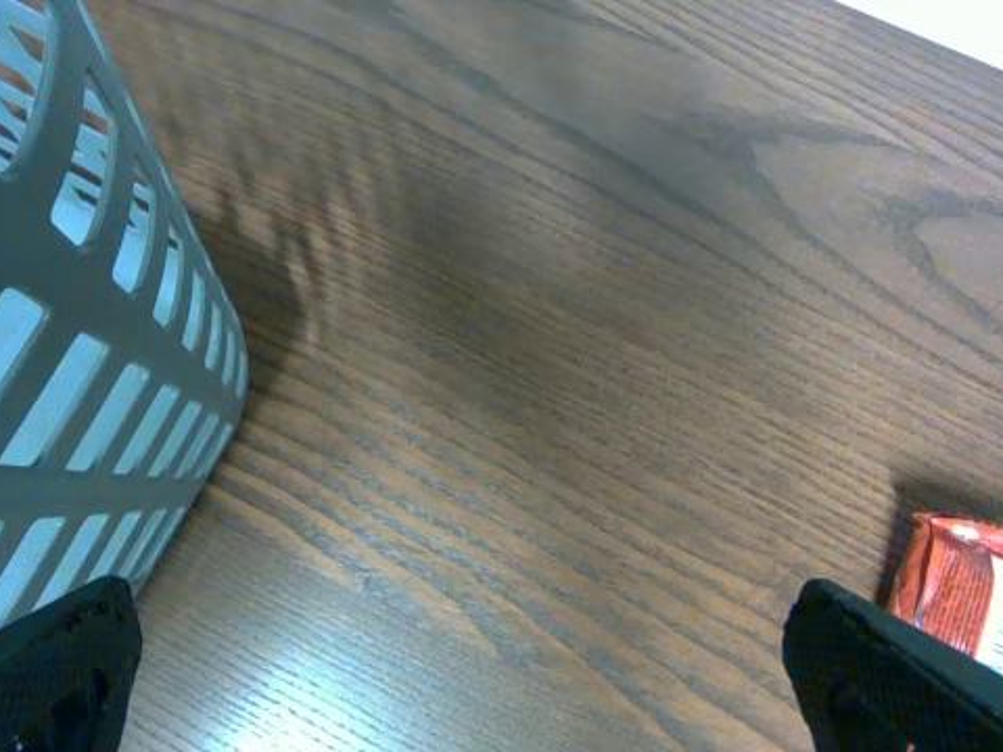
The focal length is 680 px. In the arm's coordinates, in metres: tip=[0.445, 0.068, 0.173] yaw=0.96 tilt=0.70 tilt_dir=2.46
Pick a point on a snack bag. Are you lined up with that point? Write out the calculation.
Snack bag: at (978, 575)
Spot straight below the gripper: (430, 572)
Gap right in the image ≈ 0.200 m
Gap up in the image ≈ 0.000 m
Image right, in the arm's axes = (cos(yaw), sin(yaw)) = (cos(0.96), sin(0.96)) = (0.574, 0.819)
Image up, in the arm's axes = (-sin(yaw), cos(yaw)) = (-0.819, 0.574)
Move = gap right · image right + gap up · image up = 0.200 · (0.574, 0.819) + 0.000 · (-0.819, 0.574) = (0.115, 0.164) m
Target = tip + move = (0.445, 0.068) + (0.115, 0.164) = (0.560, 0.232) m
Length of the move = √(0.115² + 0.164²) = 0.200 m
Lined up (within 0.02 m)? 0.200 ≥ 0.02, so no
